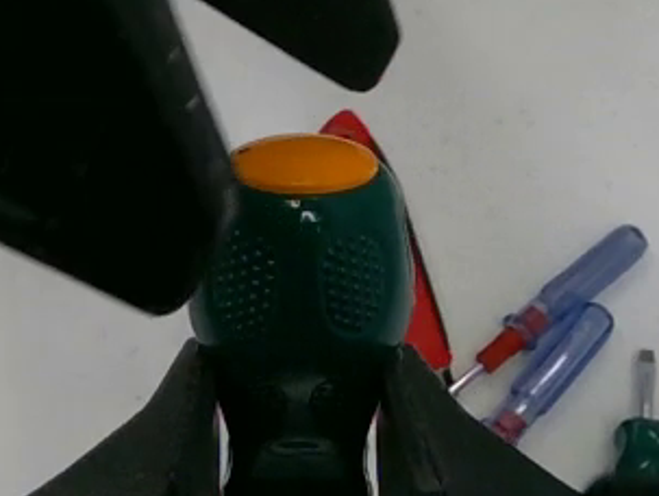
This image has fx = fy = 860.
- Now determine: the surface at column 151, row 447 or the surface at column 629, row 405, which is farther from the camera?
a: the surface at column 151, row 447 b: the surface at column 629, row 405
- b
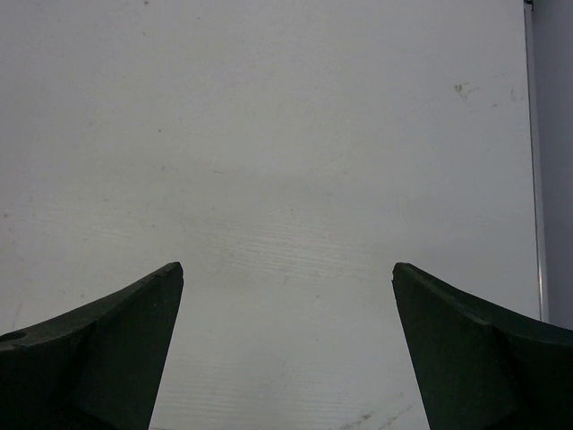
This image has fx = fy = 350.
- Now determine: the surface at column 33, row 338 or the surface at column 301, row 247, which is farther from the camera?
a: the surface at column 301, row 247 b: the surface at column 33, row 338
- a
